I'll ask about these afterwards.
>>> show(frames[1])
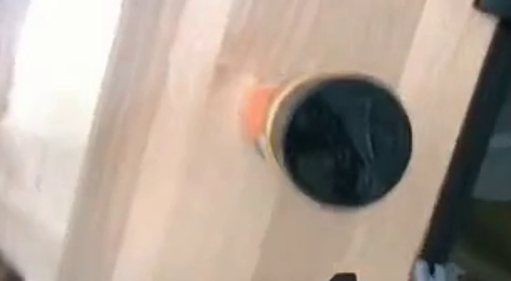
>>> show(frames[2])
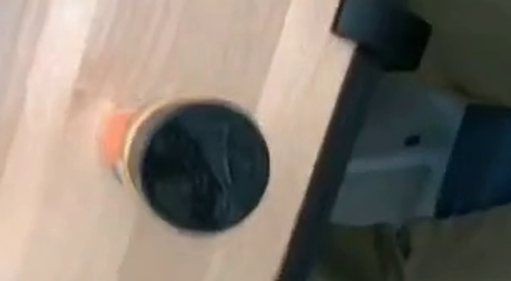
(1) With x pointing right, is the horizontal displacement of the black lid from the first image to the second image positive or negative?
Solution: negative
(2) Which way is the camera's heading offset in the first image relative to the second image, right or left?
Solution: left
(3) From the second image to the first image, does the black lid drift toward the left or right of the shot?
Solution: right
